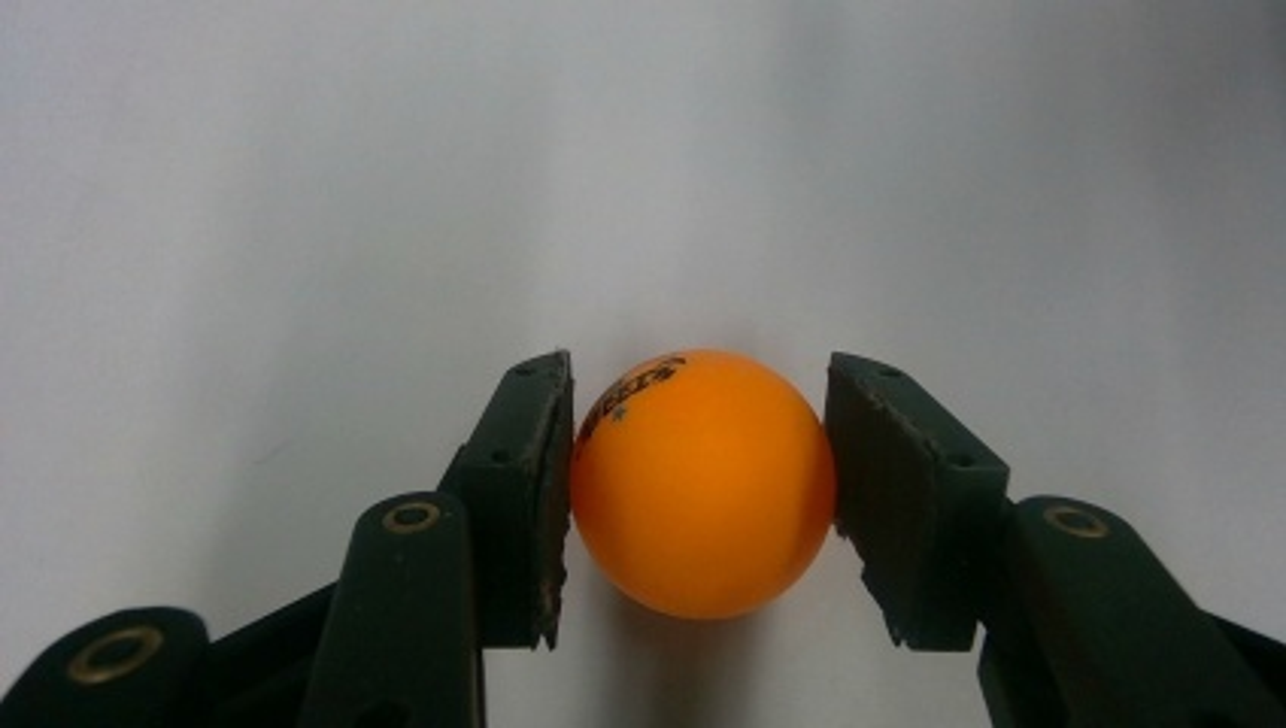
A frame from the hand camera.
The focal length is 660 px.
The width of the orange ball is 3.3 cm.
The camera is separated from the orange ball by 7.4 cm.
